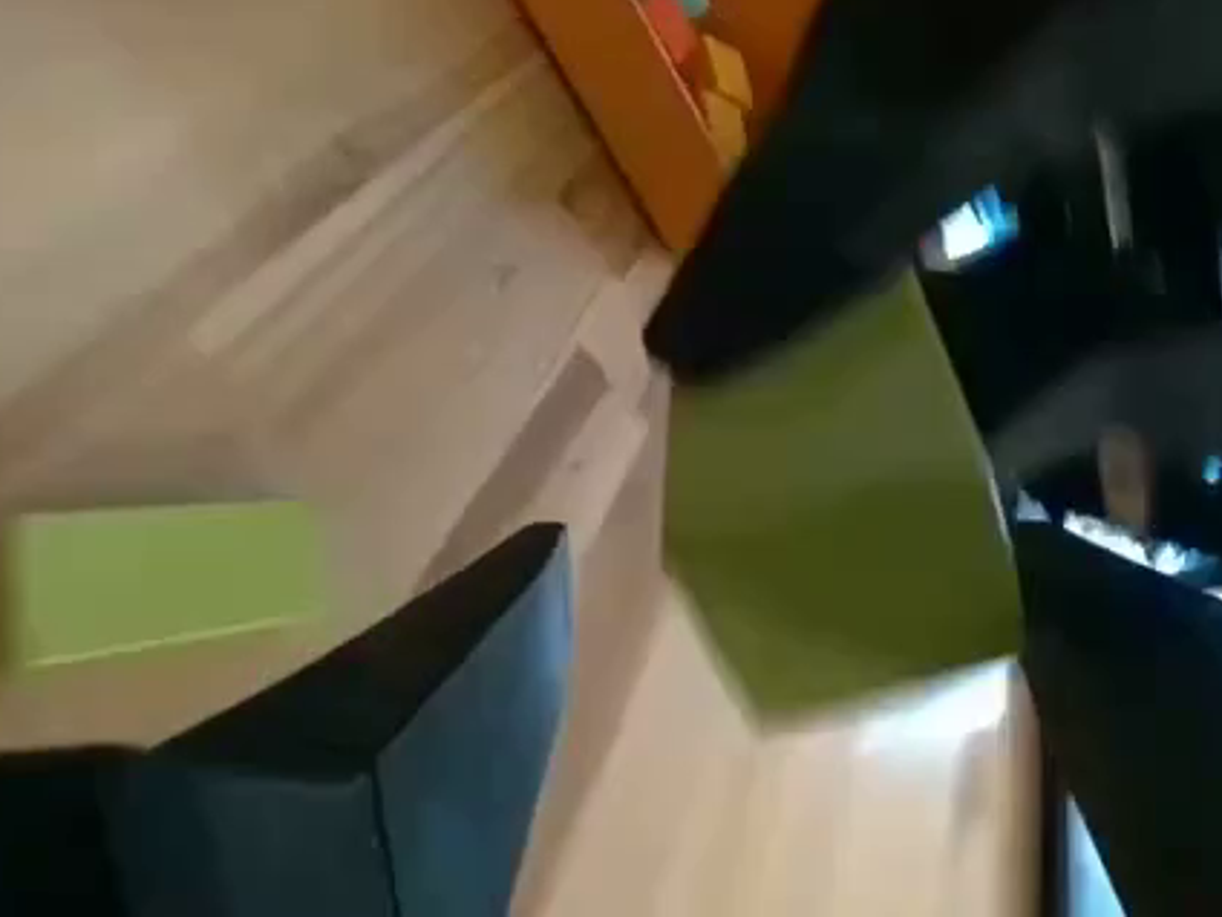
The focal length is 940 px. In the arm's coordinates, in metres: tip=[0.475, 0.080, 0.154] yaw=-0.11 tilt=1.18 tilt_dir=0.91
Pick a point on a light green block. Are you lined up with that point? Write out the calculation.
Light green block: at (148, 575)
Going straight down, the gripper lands at: (802, 560)
Gap right in the picture ≈ -0.015 m
Gap up in the picture ≈ 0.030 m
Picture right, in the arm's axes = (cos(yaw), sin(yaw)) = (cos(-0.11), sin(-0.11)) = (0.994, -0.110)
Picture up, in the arm's axes = (-sin(yaw), cos(yaw)) = (0.110, 0.994)
Move = gap right × picture right + gap up × picture up = -0.015 × (0.994, -0.110) + 0.030 × (0.110, 0.994) = (-0.012, 0.031) m
Goal = tip + move = (0.475, 0.080) + (-0.012, 0.031) = (0.463, 0.111) m
Length of the move = √((-0.012)² + 0.031²) = 0.033 m
Lined up (within 0.02 m)? 0.033 ≥ 0.02, so no
